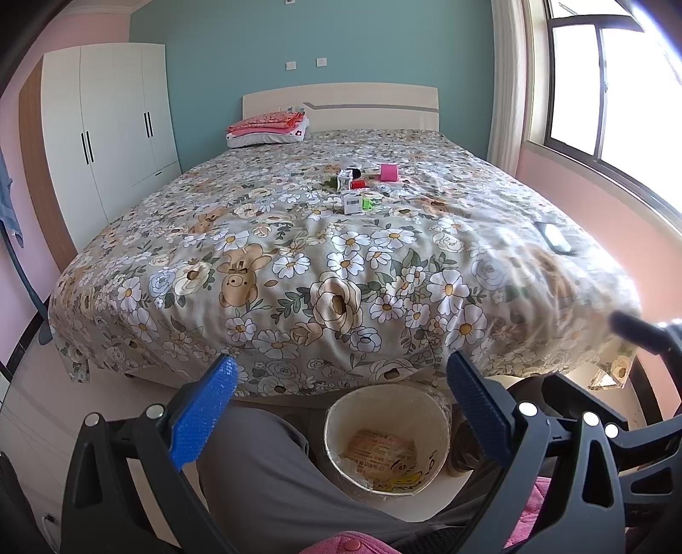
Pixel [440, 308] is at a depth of 379 millimetres.
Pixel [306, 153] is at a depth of 1323 millimetres.
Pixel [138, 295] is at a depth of 389 millimetres.
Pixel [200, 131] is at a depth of 2048 millimetres.
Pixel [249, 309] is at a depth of 387 millimetres.
